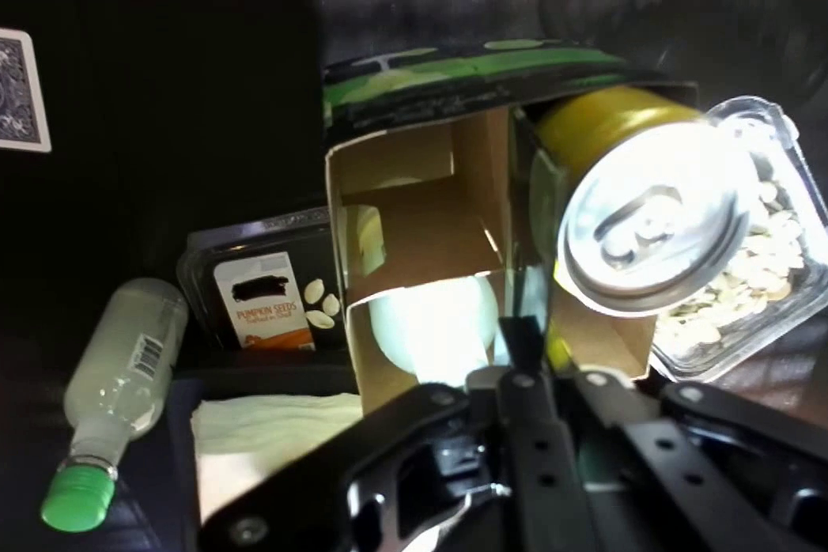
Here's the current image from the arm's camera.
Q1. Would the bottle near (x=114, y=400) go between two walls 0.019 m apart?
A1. Nope

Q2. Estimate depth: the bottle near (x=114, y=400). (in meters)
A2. 0.304 m

